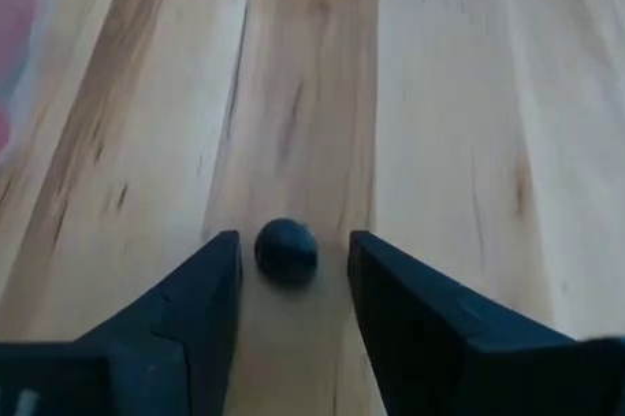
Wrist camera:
the small dark round ball located at (286, 249) grasp width = 1.5 cm
distance from camera to the small dark round ball located at (286, 249) = 10.7 cm
